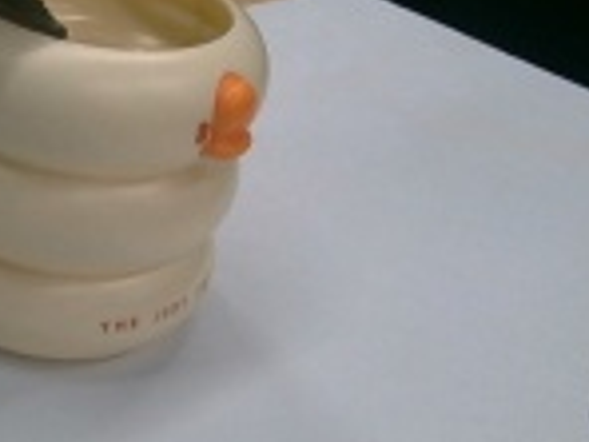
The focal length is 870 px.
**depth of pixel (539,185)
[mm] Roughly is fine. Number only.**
445

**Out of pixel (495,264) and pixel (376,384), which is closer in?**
pixel (376,384)

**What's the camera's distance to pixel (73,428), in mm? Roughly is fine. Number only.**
237

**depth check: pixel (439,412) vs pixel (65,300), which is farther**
pixel (439,412)

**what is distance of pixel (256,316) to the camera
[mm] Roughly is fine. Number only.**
304

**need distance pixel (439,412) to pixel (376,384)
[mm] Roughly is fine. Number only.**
21

